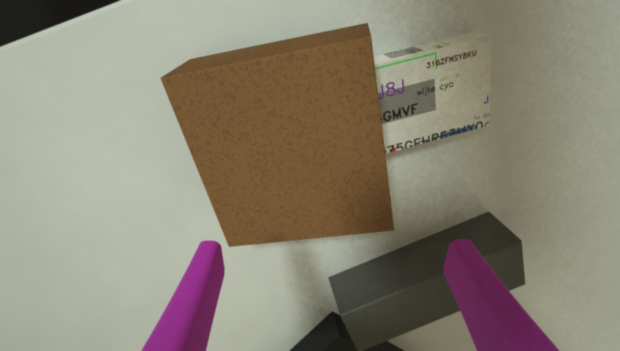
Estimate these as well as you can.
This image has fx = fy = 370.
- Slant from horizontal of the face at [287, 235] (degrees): 16°
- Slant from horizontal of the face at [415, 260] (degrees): 90°
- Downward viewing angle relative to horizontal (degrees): 61°
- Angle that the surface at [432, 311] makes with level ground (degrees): 0°
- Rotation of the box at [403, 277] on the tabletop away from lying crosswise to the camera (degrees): 20°
